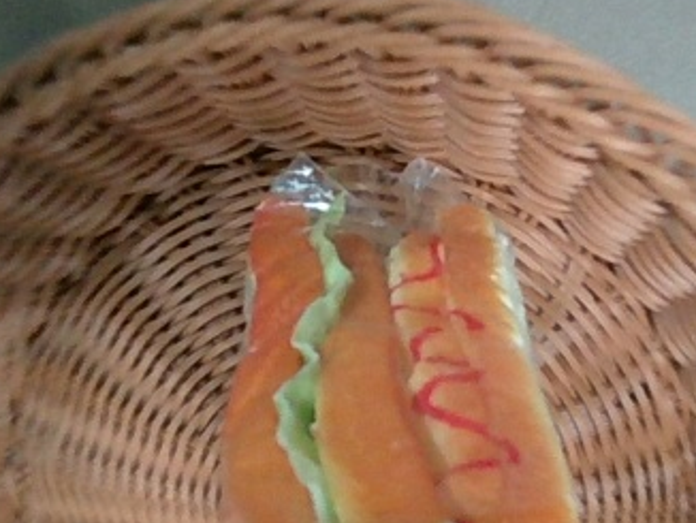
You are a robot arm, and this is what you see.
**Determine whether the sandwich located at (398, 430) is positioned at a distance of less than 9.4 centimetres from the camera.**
no

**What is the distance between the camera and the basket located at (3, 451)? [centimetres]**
27.9 centimetres

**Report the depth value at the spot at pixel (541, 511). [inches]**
4.5 inches

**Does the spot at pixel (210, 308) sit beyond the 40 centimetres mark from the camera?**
no

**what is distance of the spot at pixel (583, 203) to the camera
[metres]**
0.214 metres

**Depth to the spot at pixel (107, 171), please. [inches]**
9.6 inches

